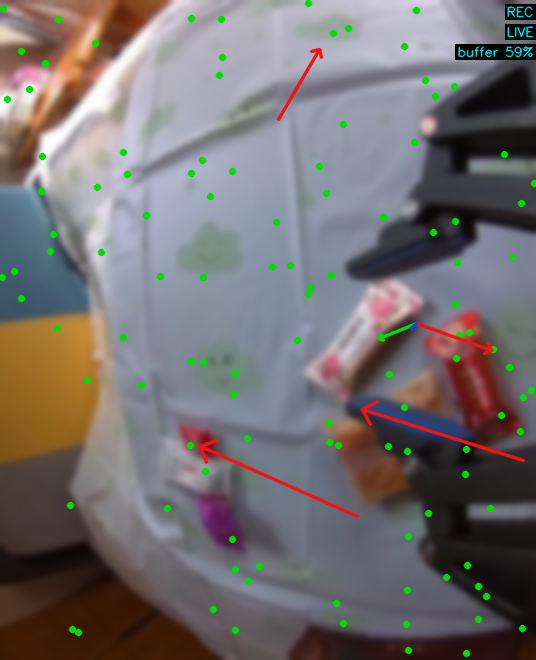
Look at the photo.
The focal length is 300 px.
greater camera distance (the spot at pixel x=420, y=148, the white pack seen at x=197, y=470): The white pack seen at x=197, y=470
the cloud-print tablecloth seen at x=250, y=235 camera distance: 21.7 centimetres
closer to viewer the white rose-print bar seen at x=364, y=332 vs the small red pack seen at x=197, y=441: The white rose-print bar
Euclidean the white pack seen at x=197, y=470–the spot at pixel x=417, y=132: 33.0 centimetres
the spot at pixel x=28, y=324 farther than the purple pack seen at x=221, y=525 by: 36.8 centimetres
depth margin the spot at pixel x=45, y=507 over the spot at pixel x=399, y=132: 44.2 centimetres
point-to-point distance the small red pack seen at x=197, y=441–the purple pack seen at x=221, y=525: 8.3 centimetres
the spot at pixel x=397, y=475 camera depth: 15.4 centimetres
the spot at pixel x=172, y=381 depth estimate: 27.4 centimetres
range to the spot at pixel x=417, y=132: 14.4 centimetres
